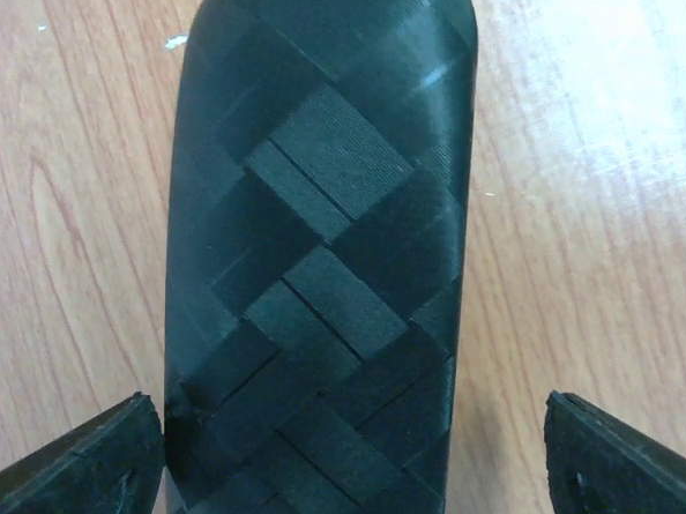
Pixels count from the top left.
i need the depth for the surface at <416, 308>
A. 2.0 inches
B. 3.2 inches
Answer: B
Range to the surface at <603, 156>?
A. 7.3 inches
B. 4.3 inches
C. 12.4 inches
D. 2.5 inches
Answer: B
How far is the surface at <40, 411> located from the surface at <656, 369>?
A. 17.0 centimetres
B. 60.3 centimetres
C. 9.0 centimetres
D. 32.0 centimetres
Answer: A
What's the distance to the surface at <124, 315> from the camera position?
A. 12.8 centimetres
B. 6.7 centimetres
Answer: A
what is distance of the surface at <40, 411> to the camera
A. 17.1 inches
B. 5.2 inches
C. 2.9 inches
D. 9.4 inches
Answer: B
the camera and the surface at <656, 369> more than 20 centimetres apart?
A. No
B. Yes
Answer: A
